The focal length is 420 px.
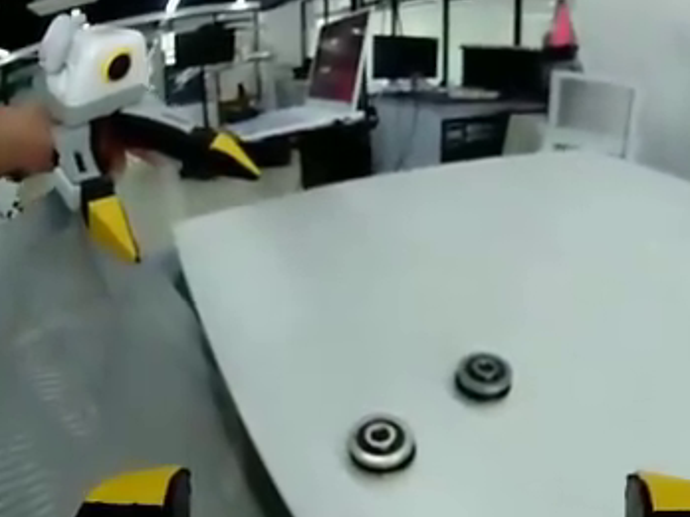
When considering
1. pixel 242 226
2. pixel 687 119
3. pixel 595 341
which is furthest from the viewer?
pixel 687 119

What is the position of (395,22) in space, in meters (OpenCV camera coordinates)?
(0.486, -2.680, 4.198)

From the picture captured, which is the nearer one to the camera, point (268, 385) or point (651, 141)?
point (268, 385)

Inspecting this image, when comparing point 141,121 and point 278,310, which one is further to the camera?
point 278,310

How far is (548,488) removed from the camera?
0.211 meters

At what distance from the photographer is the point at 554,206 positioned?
65.1 cm

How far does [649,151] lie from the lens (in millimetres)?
2028

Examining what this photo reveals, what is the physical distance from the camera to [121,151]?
0.305 meters

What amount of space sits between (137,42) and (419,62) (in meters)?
2.831

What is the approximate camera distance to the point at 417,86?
105.90 inches

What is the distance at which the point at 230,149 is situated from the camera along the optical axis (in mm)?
301

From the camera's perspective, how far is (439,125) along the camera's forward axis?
2.178m

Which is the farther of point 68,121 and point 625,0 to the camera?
point 625,0

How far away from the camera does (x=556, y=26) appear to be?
6.753 feet

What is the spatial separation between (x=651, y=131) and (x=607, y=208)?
6.695 ft

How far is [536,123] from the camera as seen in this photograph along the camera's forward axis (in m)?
2.097

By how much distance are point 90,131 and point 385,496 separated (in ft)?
1.067

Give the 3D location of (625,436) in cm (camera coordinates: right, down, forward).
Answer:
(19.8, 13.0, 23.2)

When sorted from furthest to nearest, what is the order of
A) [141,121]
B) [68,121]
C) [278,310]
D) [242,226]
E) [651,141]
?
[651,141], [242,226], [278,310], [141,121], [68,121]

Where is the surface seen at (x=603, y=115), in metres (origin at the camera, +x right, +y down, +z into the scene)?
(1.156, -0.673, 1.571)

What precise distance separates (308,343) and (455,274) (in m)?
0.191

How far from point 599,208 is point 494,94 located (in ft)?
7.098

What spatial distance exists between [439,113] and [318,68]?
1.292 metres
